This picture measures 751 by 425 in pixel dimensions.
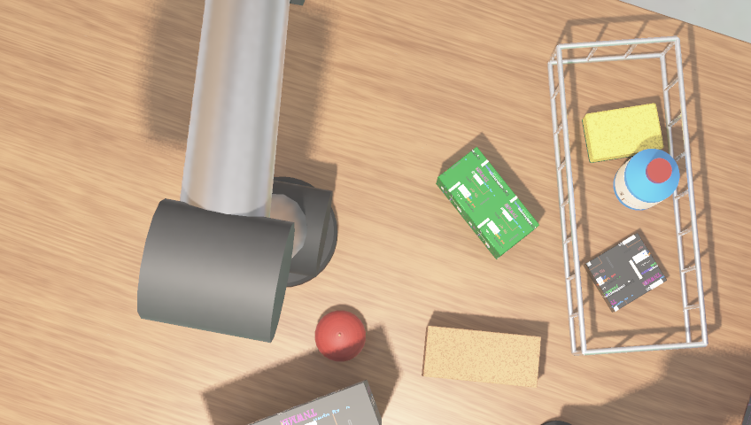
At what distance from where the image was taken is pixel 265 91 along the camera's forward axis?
132.4 centimetres

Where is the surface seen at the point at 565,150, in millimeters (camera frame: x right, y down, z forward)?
(238, -78, 1773)

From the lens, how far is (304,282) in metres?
1.85

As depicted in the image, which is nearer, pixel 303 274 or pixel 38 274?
pixel 303 274

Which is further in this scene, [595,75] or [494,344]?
[595,75]

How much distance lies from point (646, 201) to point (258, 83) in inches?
25.44

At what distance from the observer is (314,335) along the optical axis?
1.82 meters

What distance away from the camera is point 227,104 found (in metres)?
1.30

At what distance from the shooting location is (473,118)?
188.1 centimetres

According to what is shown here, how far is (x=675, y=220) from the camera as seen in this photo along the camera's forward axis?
6.097 ft

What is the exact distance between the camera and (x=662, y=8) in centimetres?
283.4

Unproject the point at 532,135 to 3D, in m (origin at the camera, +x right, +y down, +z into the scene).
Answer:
(0.208, -0.103, 1.878)

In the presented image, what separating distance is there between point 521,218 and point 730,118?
0.33m

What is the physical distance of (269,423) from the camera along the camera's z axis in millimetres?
1553

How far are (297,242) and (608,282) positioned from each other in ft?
1.54

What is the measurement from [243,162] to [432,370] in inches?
22.56
